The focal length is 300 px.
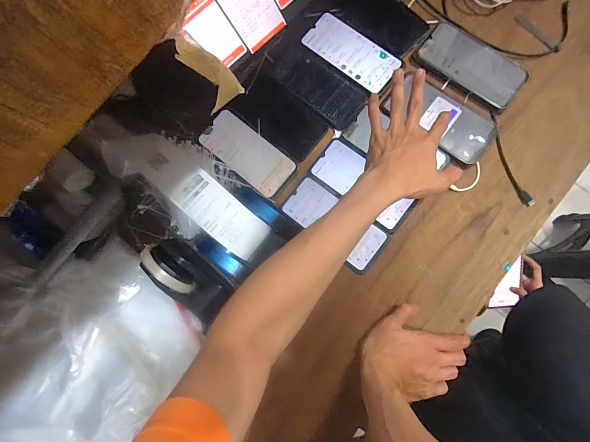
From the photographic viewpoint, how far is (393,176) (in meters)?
0.363

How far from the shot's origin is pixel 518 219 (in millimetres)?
450

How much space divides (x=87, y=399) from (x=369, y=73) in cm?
60.7

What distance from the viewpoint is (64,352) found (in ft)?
1.287

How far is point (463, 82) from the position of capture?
48.1 centimetres

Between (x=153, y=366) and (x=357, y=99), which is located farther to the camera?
(x=357, y=99)

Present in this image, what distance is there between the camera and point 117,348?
0.419 meters

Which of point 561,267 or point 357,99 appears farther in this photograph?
point 561,267

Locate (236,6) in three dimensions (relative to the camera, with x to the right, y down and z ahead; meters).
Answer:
(-0.087, -0.319, 0.452)

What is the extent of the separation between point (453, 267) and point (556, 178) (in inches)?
7.83

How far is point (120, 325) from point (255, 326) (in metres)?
0.292

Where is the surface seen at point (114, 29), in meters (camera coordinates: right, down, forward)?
(-0.083, -0.088, 0.139)

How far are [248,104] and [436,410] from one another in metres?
0.741

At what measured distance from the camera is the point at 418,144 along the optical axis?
38.7 centimetres

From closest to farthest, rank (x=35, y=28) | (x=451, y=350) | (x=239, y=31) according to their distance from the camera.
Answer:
(x=35, y=28) < (x=451, y=350) < (x=239, y=31)

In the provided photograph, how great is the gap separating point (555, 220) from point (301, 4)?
3.996 ft

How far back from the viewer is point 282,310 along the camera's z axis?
0.269 meters

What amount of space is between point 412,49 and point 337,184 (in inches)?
9.94

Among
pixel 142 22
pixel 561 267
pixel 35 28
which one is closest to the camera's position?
pixel 35 28

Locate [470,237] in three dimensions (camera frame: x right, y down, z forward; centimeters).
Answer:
(26.4, 2.4, 45.7)

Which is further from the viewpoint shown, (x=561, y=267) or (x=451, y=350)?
(x=561, y=267)

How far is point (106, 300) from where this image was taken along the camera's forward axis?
43.7cm

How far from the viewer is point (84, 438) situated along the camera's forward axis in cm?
36.3
